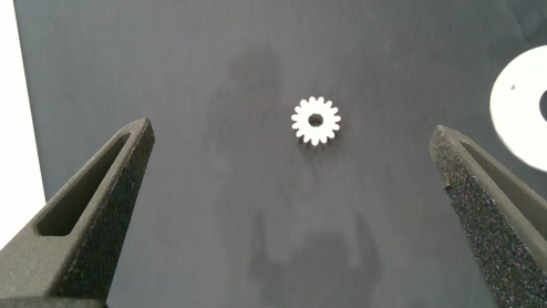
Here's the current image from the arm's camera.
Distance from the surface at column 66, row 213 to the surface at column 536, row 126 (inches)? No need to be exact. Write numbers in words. seventeen inches
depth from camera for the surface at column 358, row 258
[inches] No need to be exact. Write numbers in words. fifteen inches
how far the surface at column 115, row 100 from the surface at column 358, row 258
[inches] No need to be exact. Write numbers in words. thirteen inches
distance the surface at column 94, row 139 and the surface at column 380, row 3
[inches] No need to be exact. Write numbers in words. fifteen inches
